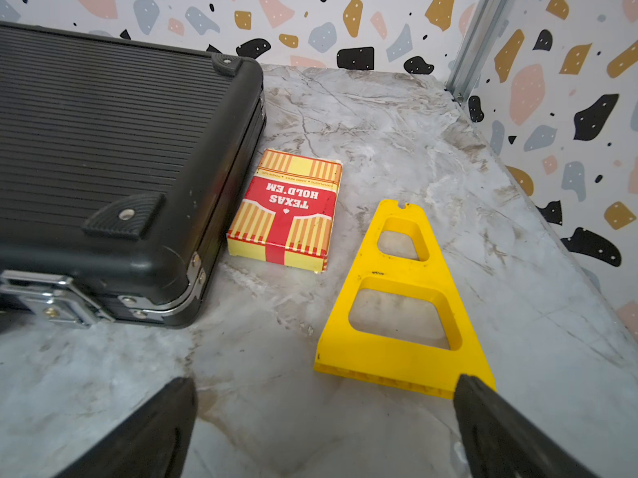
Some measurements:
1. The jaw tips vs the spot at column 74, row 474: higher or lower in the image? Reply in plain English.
The jaw tips are higher in the image.
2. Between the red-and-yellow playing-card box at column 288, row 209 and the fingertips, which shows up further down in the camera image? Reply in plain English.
The fingertips are further down in the camera image.
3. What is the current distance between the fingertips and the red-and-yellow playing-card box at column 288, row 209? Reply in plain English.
From the end effector fingertips to the red-and-yellow playing-card box at column 288, row 209 it is 4.9 inches.
